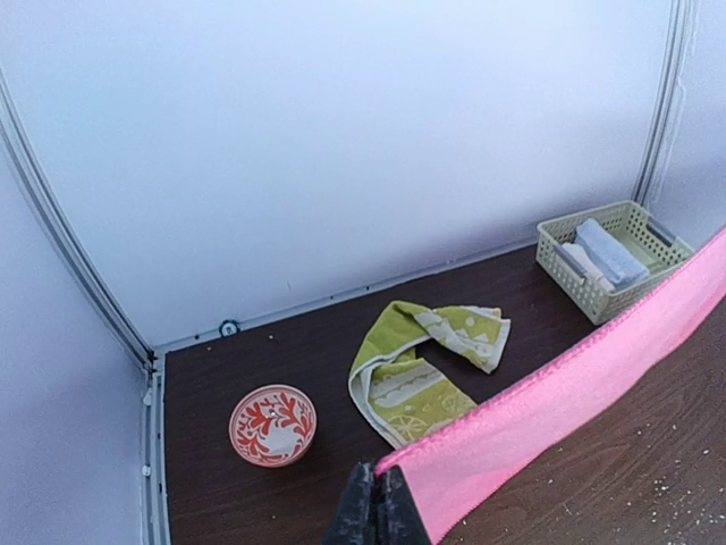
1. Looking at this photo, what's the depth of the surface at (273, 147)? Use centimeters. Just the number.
50.2
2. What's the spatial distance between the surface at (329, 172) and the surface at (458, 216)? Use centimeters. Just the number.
26.2
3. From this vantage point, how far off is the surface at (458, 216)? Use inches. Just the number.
26.9
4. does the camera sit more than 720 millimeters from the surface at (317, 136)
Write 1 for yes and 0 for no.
0
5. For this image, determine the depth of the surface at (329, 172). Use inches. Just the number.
21.8
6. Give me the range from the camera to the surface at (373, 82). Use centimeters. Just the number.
48.8
